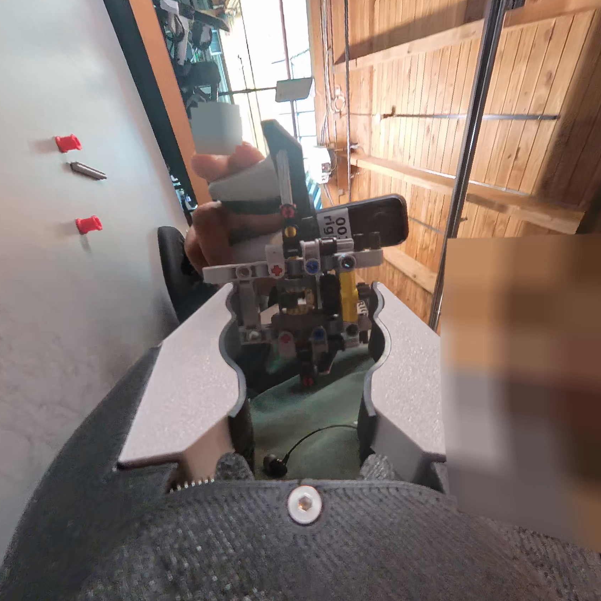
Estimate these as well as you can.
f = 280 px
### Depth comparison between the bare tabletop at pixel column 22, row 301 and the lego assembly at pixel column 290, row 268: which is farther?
The lego assembly.

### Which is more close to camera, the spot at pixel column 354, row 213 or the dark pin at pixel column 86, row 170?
The dark pin at pixel column 86, row 170.

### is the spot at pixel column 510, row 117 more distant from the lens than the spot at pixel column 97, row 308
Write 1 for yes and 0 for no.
1

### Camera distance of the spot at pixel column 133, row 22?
457mm.

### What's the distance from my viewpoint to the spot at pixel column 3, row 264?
86mm.

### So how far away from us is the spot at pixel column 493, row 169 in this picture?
2838mm.

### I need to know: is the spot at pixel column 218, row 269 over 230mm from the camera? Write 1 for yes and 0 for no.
0

